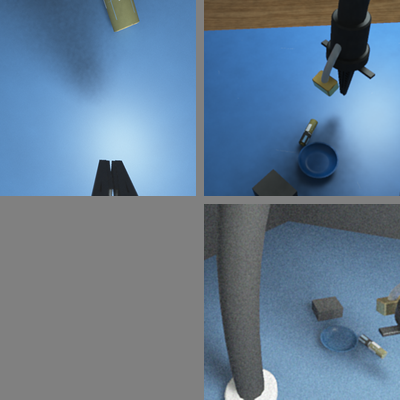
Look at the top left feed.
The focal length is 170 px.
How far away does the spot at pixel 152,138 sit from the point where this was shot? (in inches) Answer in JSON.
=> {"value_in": 6.1}
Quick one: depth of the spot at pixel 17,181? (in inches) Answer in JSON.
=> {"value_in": 6.4}
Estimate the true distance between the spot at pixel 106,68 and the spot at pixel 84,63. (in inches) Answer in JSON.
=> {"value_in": 0.7}
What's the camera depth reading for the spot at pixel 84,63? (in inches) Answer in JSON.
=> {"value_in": 5.2}
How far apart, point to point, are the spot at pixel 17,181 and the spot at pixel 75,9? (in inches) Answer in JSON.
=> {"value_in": 6.3}
